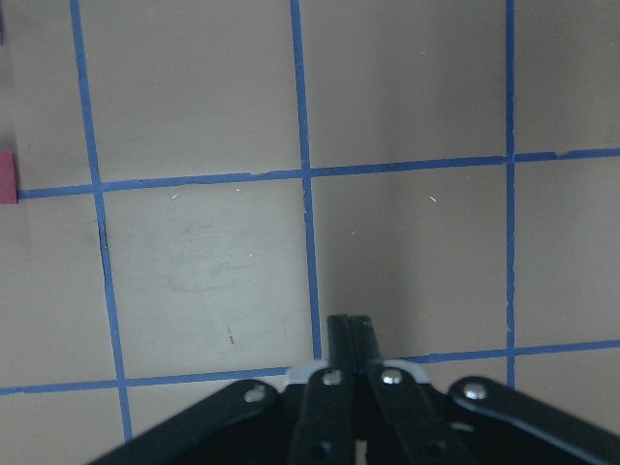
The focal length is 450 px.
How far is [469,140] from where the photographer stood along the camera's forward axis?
0.530 metres

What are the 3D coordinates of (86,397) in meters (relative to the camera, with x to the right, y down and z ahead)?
(-0.285, 0.206, 0.557)

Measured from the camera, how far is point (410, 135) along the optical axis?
1.728 feet

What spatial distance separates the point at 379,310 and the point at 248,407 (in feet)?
1.523

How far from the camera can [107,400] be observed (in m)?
0.559

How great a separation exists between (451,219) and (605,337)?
254mm

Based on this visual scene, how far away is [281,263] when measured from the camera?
54.3 cm

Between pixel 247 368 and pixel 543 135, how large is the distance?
45.3 cm

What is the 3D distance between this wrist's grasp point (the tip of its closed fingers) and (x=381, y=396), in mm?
55

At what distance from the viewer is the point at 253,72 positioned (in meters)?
0.511

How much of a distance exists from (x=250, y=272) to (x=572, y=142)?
412 mm

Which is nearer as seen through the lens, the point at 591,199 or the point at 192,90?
the point at 192,90

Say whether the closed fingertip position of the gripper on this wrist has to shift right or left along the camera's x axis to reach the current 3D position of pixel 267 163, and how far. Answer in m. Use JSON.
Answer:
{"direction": "left", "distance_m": 0.069}

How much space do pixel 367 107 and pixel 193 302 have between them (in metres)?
0.310

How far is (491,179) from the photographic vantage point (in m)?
0.537

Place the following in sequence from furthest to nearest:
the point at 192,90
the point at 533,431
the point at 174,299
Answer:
the point at 174,299 > the point at 192,90 > the point at 533,431

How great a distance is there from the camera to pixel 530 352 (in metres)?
0.570

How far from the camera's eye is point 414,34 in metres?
0.511

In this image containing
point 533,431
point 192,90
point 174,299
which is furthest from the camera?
point 174,299

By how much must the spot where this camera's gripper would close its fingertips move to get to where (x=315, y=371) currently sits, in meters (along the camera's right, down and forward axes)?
(-0.012, -0.003, -0.045)

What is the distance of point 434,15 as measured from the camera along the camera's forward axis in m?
0.509

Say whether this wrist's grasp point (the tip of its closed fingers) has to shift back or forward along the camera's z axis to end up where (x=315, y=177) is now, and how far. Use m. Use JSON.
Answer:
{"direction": "forward", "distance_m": 0.371}

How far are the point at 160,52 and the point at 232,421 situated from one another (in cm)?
49.7

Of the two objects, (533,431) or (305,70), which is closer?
(533,431)

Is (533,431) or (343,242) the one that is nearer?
(533,431)

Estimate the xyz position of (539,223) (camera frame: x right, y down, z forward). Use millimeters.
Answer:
(267, -9, 547)

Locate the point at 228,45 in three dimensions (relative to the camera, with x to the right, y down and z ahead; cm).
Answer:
(-10.0, -20.8, 50.6)
